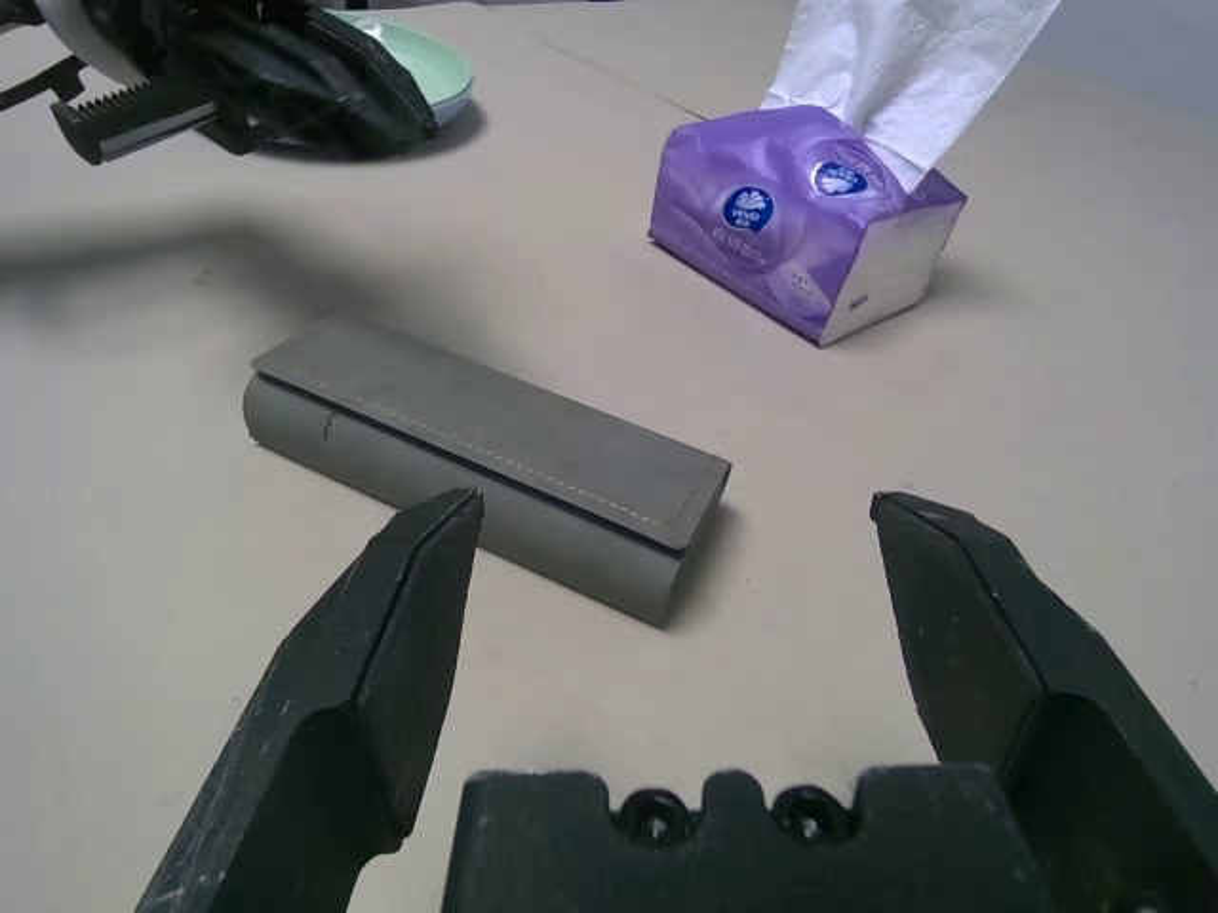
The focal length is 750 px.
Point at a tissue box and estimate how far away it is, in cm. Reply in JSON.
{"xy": [775, 200], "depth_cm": 34.1}
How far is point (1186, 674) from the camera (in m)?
0.23
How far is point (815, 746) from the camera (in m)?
0.20
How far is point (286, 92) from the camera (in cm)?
22.8
